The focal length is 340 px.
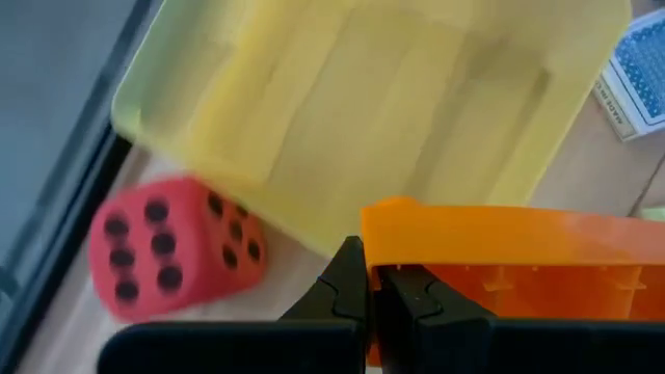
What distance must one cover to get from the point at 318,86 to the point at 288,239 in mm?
121

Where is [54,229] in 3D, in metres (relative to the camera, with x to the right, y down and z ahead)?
(-0.257, 0.035, 0.304)

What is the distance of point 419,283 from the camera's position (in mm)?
72

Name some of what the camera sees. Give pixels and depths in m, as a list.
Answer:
- pink-red die (171, 249): 0.190 m
- orange block (387, 244): 0.089 m

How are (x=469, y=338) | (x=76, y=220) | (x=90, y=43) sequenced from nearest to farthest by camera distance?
1. (x=469, y=338)
2. (x=76, y=220)
3. (x=90, y=43)

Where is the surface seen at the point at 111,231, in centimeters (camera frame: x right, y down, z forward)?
(-13.4, 2.5, 20.0)

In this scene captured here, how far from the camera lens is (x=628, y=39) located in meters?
0.198

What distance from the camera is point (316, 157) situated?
258mm

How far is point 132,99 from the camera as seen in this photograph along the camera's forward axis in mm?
234

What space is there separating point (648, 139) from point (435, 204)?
0.441 ft

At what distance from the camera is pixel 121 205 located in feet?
0.655

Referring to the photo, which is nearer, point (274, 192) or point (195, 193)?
point (195, 193)

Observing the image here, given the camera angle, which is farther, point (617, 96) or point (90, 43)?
point (90, 43)

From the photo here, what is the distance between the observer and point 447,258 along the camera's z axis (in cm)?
8.3

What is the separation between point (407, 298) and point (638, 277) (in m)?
0.073

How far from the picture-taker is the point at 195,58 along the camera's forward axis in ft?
0.900

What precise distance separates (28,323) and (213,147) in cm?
23.3

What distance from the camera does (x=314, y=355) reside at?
36mm
